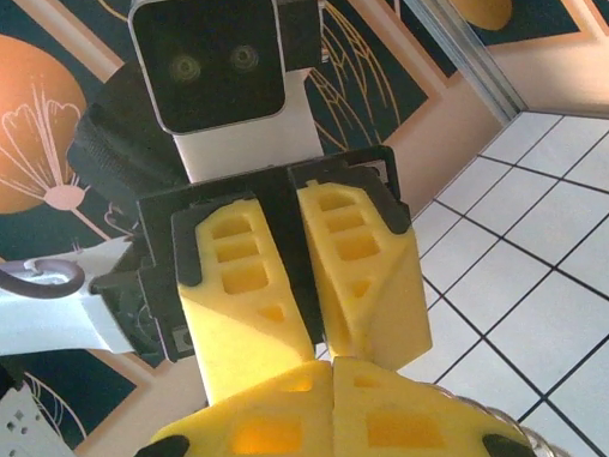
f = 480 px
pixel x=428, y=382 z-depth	49.7 cm
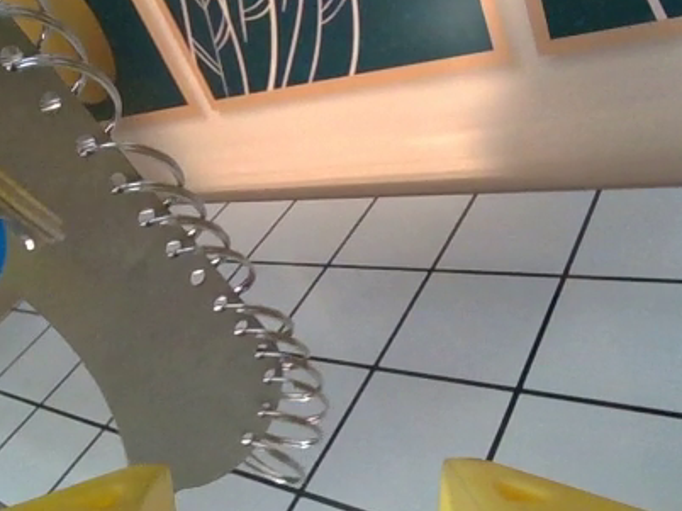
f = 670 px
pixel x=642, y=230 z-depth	47.0 cm
